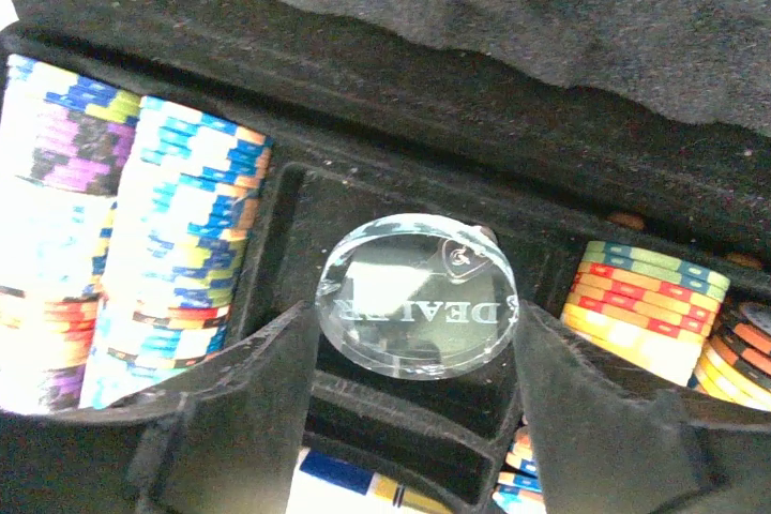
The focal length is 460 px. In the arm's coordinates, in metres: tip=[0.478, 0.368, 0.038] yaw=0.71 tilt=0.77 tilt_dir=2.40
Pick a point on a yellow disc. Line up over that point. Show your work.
Yellow disc: at (741, 382)
Going straight down, the gripper lands at: (417, 309)
Gap right in the picture ≈ 0.093 m
Gap up in the picture ≈ -0.016 m
Picture right, in the arm's axes = (cos(yaw), sin(yaw)) = (cos(0.71), sin(0.71)) = (0.758, 0.652)
Picture up, in the arm's axes = (-sin(yaw), cos(yaw)) = (-0.652, 0.758)
Move = gap right × picture right + gap up × picture up = 0.093 × (0.758, 0.652) + (-0.016) × (-0.652, 0.758) = (0.081, 0.049) m
New position = tip + move = (0.478, 0.368) + (0.081, 0.049) = (0.559, 0.417) m
Distance to move = √(0.081² + 0.049²) = 0.095 m
Lined up to begin with (within 0.02 m)? 0.095 ≥ 0.02, so no
